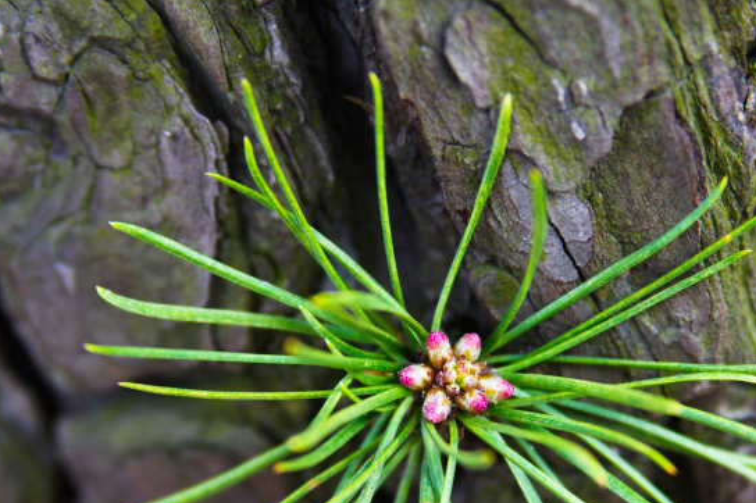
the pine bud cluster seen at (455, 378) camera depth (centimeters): 10.0
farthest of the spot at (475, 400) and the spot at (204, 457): spot at (204, 457)
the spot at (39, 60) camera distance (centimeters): 10.4
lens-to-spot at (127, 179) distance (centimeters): 11.1
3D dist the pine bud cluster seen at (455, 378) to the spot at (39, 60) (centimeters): 6.3
